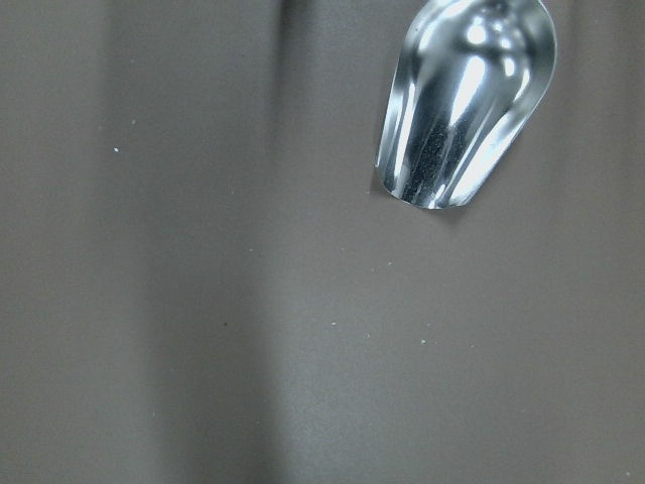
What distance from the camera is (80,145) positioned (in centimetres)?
33.1

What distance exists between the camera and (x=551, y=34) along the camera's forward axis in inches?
11.33

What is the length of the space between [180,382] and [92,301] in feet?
0.286

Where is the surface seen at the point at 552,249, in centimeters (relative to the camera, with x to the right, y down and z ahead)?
(16.7, 0.7, 34.0)

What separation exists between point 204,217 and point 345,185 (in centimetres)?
10.4

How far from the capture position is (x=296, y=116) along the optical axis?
331mm

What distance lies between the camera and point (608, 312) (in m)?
0.344

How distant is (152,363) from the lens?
13.47 inches

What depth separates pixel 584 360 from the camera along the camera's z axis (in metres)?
0.346

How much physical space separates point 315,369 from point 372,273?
0.082 m

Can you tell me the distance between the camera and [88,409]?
0.343 m

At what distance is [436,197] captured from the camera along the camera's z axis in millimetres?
325

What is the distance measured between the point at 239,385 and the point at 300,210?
5.40 inches

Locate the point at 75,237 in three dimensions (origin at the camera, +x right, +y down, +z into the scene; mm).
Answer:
(-179, -2, 335)

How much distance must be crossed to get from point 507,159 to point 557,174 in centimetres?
3.8

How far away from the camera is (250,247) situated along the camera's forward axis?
337 mm

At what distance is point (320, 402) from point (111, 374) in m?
0.155

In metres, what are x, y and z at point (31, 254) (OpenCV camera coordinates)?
(-0.211, 0.010, 0.335)
